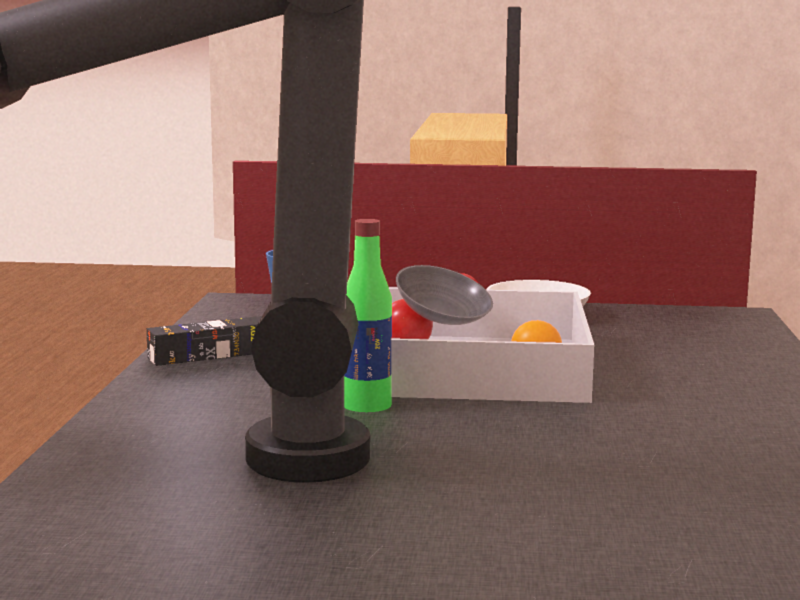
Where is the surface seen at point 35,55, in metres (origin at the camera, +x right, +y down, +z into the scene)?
(-0.361, -0.242, 1.217)

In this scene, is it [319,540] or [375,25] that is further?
[375,25]

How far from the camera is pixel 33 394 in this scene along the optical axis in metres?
4.35

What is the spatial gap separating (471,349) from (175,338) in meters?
0.43

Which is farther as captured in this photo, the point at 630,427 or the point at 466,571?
the point at 630,427

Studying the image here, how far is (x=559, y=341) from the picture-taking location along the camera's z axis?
164.4 cm

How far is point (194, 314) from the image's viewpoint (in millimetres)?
1975

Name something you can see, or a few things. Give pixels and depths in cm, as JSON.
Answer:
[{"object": "bowl", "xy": [443, 295], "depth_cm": 177.2}, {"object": "bottle", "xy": [372, 327], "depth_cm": 147.6}]

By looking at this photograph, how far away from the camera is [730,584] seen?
1054 mm

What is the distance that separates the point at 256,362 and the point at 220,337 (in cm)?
47.7

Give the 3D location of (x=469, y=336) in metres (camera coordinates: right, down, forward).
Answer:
(0.104, 0.055, 1.837)

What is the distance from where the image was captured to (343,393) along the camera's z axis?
131.4 cm

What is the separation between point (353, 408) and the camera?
150.3cm

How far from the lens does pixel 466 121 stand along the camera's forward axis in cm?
340.9

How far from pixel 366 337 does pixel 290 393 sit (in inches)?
9.22

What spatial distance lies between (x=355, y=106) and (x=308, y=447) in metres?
0.35

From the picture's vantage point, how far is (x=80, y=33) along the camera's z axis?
120.7cm

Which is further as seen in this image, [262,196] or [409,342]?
[262,196]
